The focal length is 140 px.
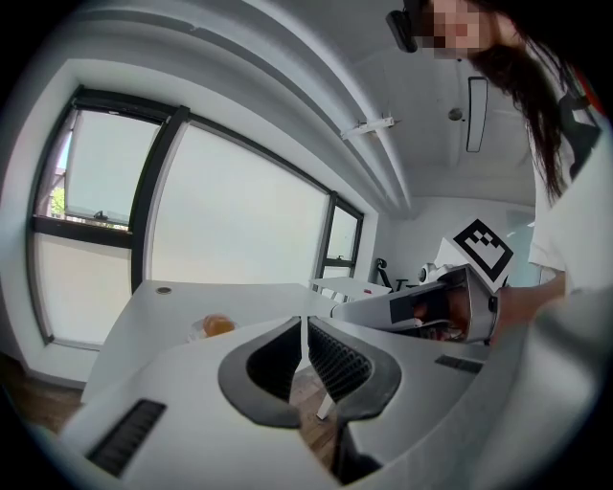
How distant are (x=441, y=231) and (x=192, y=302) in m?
3.29

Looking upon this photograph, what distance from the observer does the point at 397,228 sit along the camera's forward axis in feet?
8.50

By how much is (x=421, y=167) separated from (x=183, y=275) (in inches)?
157.70

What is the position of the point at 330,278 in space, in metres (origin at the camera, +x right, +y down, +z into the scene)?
(0.241, 0.347, 1.427)

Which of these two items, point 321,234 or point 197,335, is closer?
point 197,335

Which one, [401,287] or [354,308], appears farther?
[401,287]

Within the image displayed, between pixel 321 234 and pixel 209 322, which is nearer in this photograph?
pixel 209 322

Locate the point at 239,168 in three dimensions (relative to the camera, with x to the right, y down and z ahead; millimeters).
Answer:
(-515, -584, 980)

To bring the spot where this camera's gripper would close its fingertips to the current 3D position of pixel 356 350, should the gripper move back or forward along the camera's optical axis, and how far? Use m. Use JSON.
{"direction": "back", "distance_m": 0.054}

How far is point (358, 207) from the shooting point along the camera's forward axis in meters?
2.03

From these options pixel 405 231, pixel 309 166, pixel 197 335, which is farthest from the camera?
pixel 405 231

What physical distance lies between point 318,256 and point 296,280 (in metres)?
0.39

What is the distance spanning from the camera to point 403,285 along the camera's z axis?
2373 mm

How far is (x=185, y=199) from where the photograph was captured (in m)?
0.76

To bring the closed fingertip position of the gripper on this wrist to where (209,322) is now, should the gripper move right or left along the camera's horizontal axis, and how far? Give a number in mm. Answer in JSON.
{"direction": "left", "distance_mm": 240}

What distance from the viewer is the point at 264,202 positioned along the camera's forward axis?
117.3 cm

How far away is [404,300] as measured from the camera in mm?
97

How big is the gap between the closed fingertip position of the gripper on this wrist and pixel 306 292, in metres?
0.76

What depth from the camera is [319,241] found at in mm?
1691

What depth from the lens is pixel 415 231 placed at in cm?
236.3

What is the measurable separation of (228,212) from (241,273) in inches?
19.23

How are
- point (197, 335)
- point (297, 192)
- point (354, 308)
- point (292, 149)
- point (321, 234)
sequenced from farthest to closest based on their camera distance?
point (321, 234)
point (297, 192)
point (292, 149)
point (197, 335)
point (354, 308)

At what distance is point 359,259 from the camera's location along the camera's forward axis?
2212 mm

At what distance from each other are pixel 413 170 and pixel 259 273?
11.301ft

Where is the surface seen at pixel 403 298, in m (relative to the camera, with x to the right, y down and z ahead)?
(0.076, 0.042, 0.098)

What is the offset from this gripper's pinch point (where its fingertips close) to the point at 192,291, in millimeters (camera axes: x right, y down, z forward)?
(-478, 140, 382)

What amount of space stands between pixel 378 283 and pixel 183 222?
293.9 centimetres
